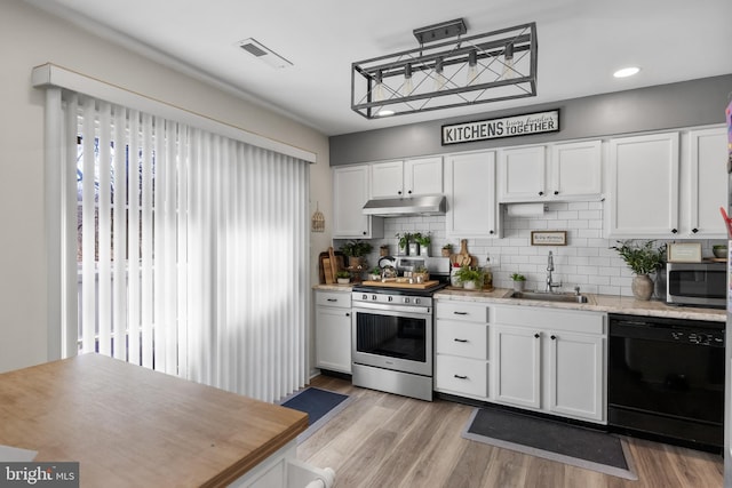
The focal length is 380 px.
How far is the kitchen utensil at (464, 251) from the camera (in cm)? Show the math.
Edges: (464, 238), (464, 266)
Real span ≈ 28.3 cm
Span in pixels = 266 - 238 = 28 px
Depth = focal length * real span / span in pixels = 380 * 28.3 / 28 = 384.1 cm
